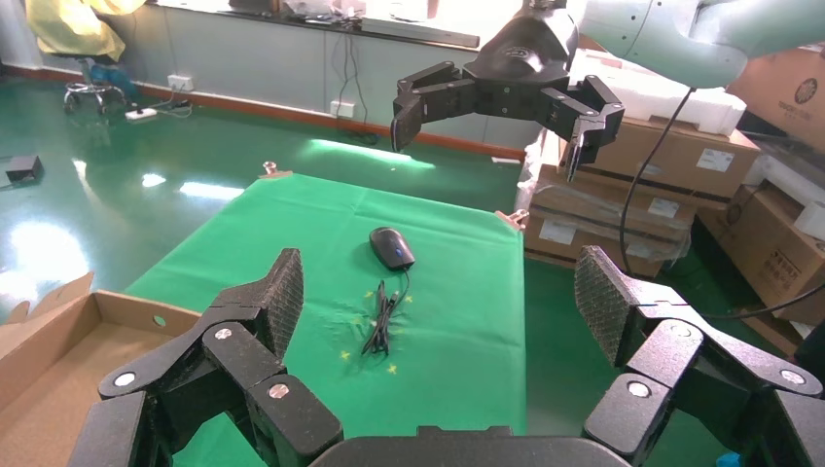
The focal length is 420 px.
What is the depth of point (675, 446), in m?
1.313
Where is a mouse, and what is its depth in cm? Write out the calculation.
Position in the image: (393, 246)
Edge pixels: (377, 258), (405, 239)
Size in pixels = √((405 − 377)² + (258 − 239)²) = 34 px
Real size ≈ 5.9 cm
Distance = focal length × real size ÷ size in pixels = 420 × 5.9 ÷ 34 = 72.9 cm
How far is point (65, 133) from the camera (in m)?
2.756
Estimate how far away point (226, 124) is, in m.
3.106
